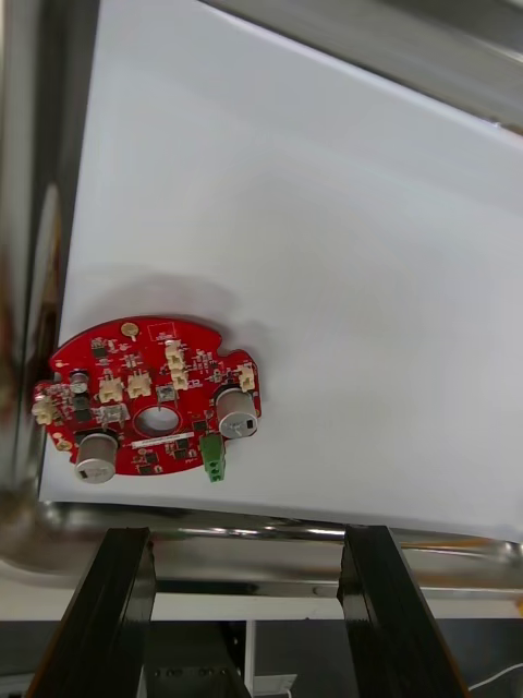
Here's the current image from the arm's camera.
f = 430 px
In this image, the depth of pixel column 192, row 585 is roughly 20.6 centimetres.
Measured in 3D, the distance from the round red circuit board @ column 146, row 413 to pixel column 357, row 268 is 10.8 centimetres.
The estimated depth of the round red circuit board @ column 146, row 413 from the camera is 18.4 centimetres.
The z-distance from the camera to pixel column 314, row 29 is 13.6 centimetres.
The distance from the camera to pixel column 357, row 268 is 17.7 centimetres.
